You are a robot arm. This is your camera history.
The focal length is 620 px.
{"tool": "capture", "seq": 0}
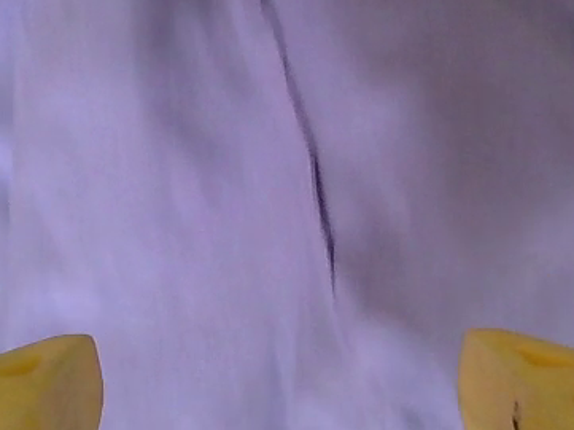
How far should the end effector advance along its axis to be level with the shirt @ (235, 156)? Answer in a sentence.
The gripper's remaining advance to be level with the shirt @ (235, 156) is 107 millimeters.
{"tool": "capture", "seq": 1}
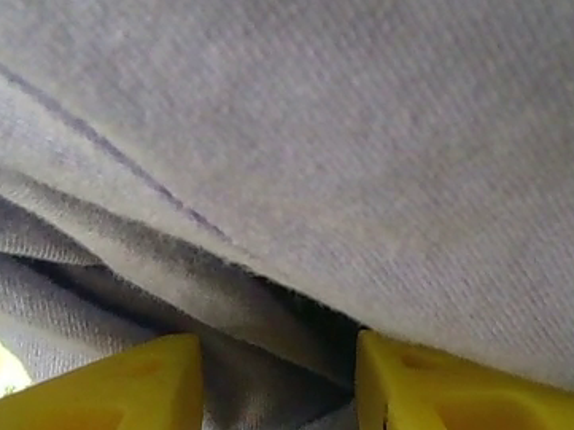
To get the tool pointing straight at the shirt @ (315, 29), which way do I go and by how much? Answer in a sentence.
Before approaching the shirt @ (315, 29), the arm must first move 3 millimeters to the right and 56 millimeters up.
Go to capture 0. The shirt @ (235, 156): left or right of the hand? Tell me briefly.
The shirt @ (235, 156) lies to the gripper's left.
